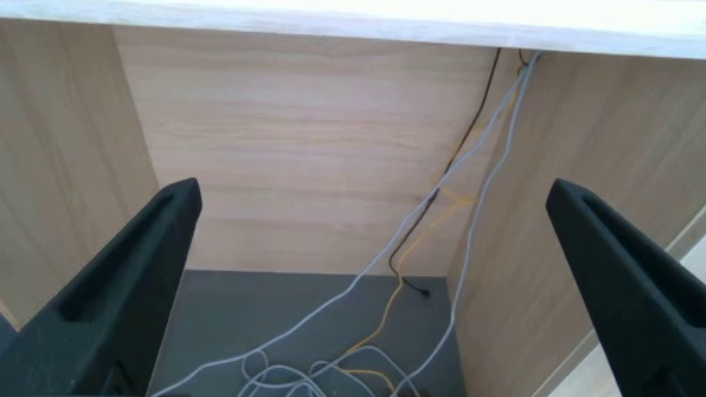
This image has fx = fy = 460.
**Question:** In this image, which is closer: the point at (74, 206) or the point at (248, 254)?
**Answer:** Measured from the camera, the closer of the point at (74, 206) and the point at (248, 254) is the point at (74, 206).

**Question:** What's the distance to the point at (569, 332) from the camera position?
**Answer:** From where the picture was taken, the point at (569, 332) is about 69.5 cm away.

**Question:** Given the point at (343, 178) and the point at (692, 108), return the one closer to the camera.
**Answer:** Comparing the point at (343, 178) and the point at (692, 108), the smaller distance from the camera belongs to the point at (692, 108).

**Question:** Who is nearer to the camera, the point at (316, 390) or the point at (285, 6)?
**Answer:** In this photo, of the point at (316, 390) and the point at (285, 6), the one closer to the camera is the point at (285, 6).

